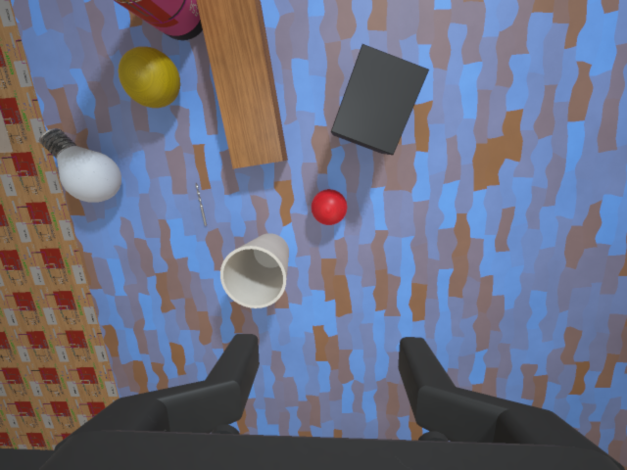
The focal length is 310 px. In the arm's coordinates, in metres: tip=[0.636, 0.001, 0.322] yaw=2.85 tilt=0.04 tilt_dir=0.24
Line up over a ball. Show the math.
Ball: at (329, 207)
Going straight down, the gripper lands at: (335, 210)
Gap right in the image ≈ -0.007 m
Gap up in the image ≈ 0.004 m
Image right, in the arm's axes = (cos(yaw), sin(yaw)) = (cos(2.85), sin(2.85)) = (-0.958, 0.287)
Image up, in the arm's axes = (-sin(yaw), cos(yaw)) = (-0.287, -0.958)
Move = gap right * image right + gap up * image up = -0.007 * (-0.958, 0.287) + 0.004 * (-0.287, -0.958) = (0.006, -0.006) m
Goal = tip + move = (0.636, 0.001) + (0.006, -0.006) = (0.642, -0.005) m
Distance to move = sqrt(0.006^2 + (-0.006)^2) = 0.008 m
Already lined up (within 0.02 m)? 0.008 < 0.02, so yes
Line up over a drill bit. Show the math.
Drill bit: at (201, 206)
Going straight down, the gripper lands at: (335, 210)
Gap right in the image ≈ -0.163 m
Gap up in the image ≈ -0.002 m
Image right, in the arm's axes = (cos(yaw), sin(yaw)) = (cos(2.85), sin(2.85)) = (-0.958, 0.287)
Image up, in the arm's axes = (-sin(yaw), cos(yaw)) = (-0.287, -0.958)
Move = gap right * image right + gap up * image up = -0.163 * (-0.958, 0.287) + (-0.002) * (-0.287, -0.958) = (0.157, -0.045) m
Goal = tip + move = (0.636, 0.001) + (0.157, -0.045) = (0.793, -0.044) m
Distance to move = sqrt(0.157^2 + (-0.045)^2) = 0.163 m
Already lined up (within 0.02 m)? 0.163 >= 0.02, so no
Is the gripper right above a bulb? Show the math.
Bulb: at (82, 168)
Going straight down, the gripper lands at: (335, 210)
Gap right in the image ≈ -0.264 m
Gap up in the image ≈ 0.046 m
Image right, in the arm's axes = (cos(yaw), sin(yaw)) = (cos(2.85), sin(2.85)) = (-0.958, 0.287)
Image up, in the arm's axes = (-sin(yaw), cos(yaw)) = (-0.287, -0.958)
Move = gap right * image right + gap up * image up = -0.264 * (-0.958, 0.287) + 0.046 * (-0.287, -0.958) = (0.240, -0.120) m
Goal = tip + move = (0.636, 0.001) + (0.240, -0.120) = (0.876, -0.119) m
Distance to move = sqrt(0.240^2 + (-0.120)^2) = 0.268 m
Lined up (within 0.02 m)? 0.268 >= 0.02, so no
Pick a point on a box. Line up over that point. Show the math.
Box: at (378, 100)
Going straight down, the gripper lands at: (335, 210)
Gap right in the image ≈ 0.036 m
Gap up in the image ≈ 0.103 m
Image right, in the arm's axes = (cos(yaw), sin(yaw)) = (cos(2.85), sin(2.85)) = (-0.958, 0.287)
Image up, in the arm's axes = (-sin(yaw), cos(yaw)) = (-0.287, -0.958)
Move = gap right * image right + gap up * image up = 0.036 * (-0.958, 0.287) + 0.103 * (-0.287, -0.958) = (-0.064, -0.088) m
Goal = tip + move = (0.636, 0.001) + (-0.064, -0.088) = (0.572, -0.087) m
Distance to move = sqrt((-0.064)^2 + (-0.088)^2) = 0.109 m
Already lined up (within 0.02 m)? 0.109 >= 0.02, so no
